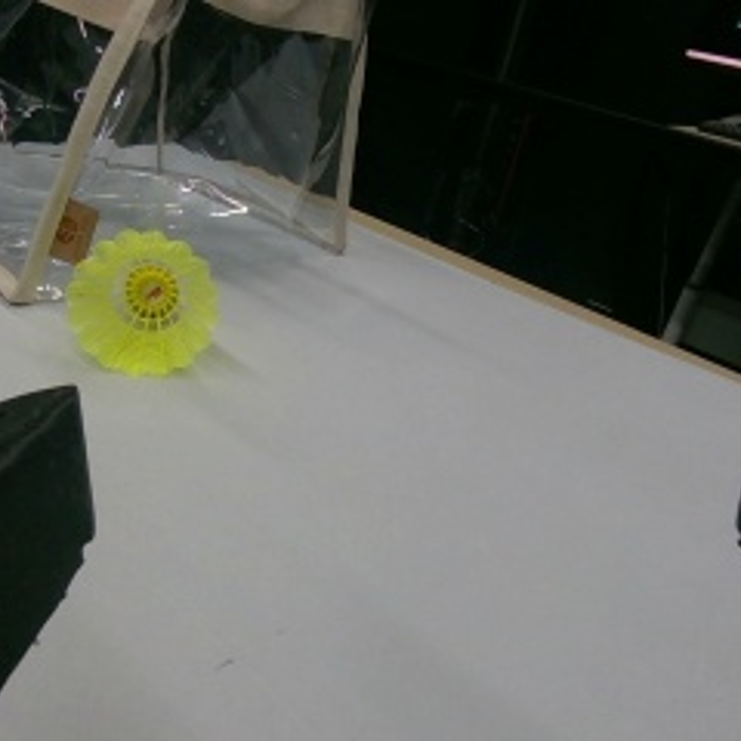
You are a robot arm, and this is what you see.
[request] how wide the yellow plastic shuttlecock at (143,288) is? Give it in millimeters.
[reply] 63
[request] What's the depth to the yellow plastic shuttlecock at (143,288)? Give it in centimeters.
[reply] 30.2
